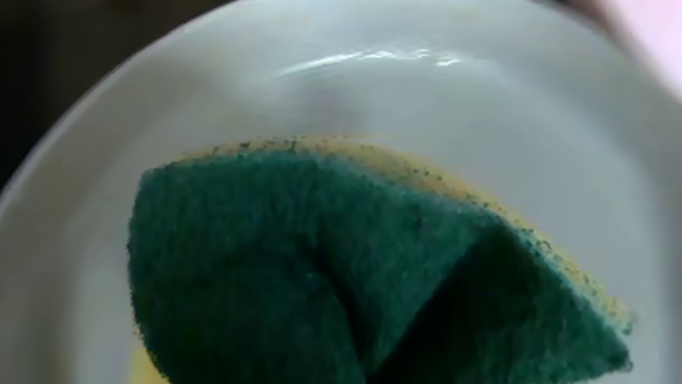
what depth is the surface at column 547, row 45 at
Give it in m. 0.142 m.
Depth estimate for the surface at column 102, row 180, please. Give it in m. 0.120 m.
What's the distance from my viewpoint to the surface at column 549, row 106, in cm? 14.8 cm.
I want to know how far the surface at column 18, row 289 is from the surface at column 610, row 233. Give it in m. 0.148 m.
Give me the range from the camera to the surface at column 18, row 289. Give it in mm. 113 mm.
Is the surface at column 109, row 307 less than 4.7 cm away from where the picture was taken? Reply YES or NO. NO.
